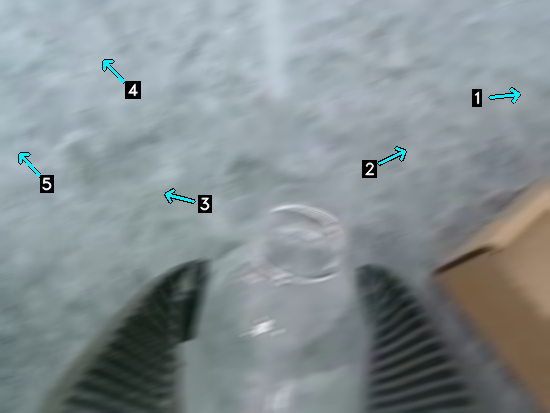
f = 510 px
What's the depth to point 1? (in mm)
approximately 271 millimetres
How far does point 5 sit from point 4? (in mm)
approximately 57 millimetres
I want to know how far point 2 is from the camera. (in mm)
approximately 250 millimetres
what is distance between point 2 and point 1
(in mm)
approximately 78 millimetres
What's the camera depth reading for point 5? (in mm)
approximately 225 millimetres
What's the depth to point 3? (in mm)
approximately 227 millimetres
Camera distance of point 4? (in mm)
approximately 244 millimetres
